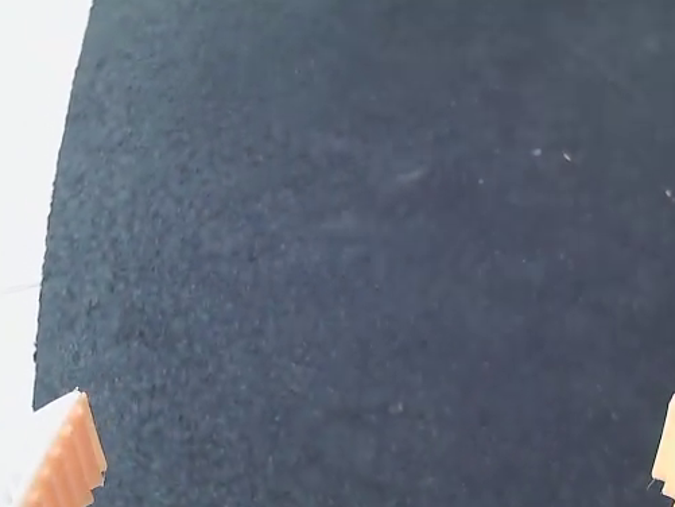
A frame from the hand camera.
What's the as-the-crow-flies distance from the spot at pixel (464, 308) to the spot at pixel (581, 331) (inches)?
About 2.3 in
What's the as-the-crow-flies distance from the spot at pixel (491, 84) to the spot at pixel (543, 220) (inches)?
About 3.7 in
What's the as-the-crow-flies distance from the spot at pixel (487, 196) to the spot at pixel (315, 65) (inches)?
About 5.4 in
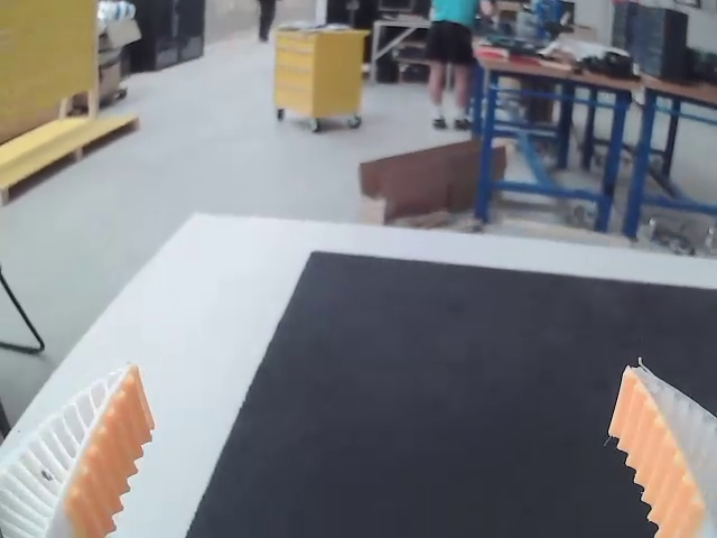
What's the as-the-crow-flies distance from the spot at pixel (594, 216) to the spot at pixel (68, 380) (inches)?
About 117.7 in
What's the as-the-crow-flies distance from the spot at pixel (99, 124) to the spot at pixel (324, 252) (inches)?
About 159.7 in
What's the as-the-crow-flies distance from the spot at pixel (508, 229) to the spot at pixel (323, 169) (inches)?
About 50.1 in
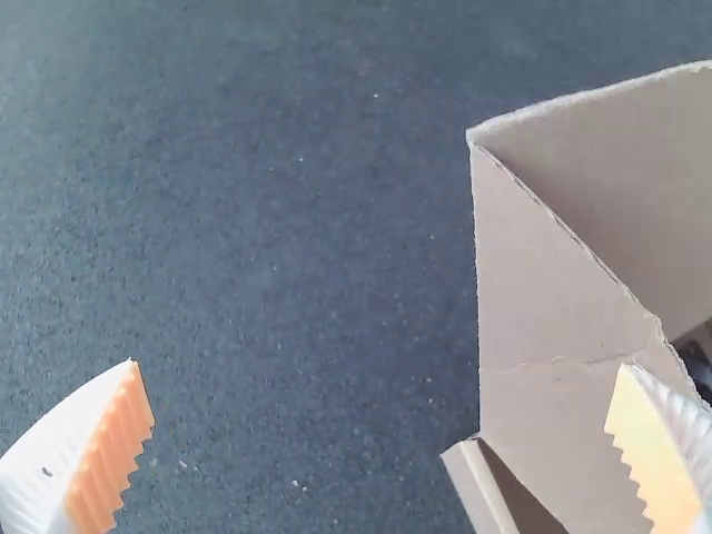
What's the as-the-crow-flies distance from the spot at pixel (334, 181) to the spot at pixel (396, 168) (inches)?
About 1.4 in
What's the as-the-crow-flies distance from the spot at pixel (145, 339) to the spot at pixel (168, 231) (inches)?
About 2.5 in
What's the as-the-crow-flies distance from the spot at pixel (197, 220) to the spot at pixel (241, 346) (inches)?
About 3.1 in
